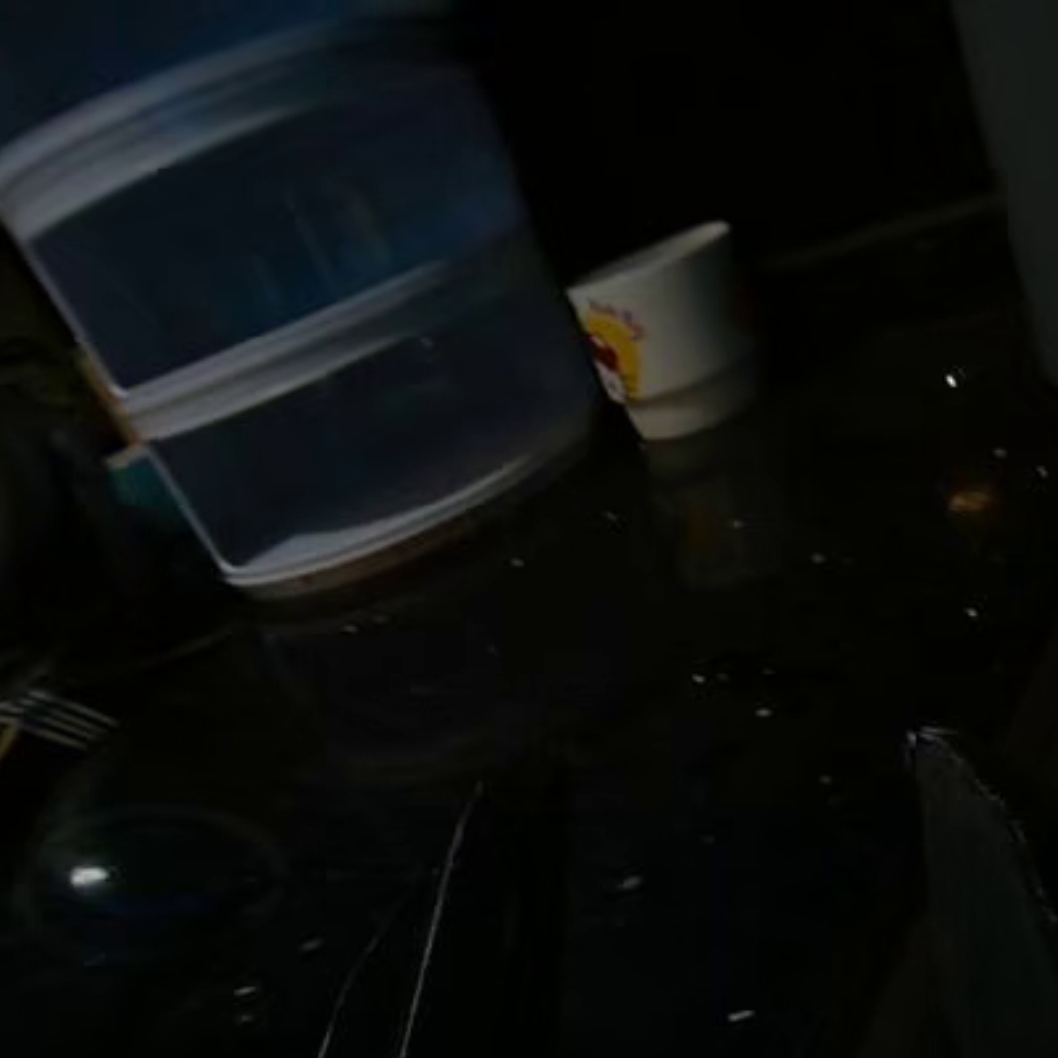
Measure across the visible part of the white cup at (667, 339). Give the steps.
Real size ≈ 7.6 cm
Edge pixels: (598, 365), (744, 311)
Size in the image = √((744 − 598)² + (365 − 311)²) = 156 px
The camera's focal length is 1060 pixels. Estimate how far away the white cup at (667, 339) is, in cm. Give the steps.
Distance from the camera = focal length × real size ÷ size in the image = 1060 × 7.6 ÷ 156 = 51.6 cm
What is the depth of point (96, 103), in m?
0.453
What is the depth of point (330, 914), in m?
0.267
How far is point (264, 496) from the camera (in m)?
0.543
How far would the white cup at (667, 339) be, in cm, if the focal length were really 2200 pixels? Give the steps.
Distance from the camera = focal length × real size ÷ size in the image = 2200 × 7.6 ÷ 156 = 107.2 cm
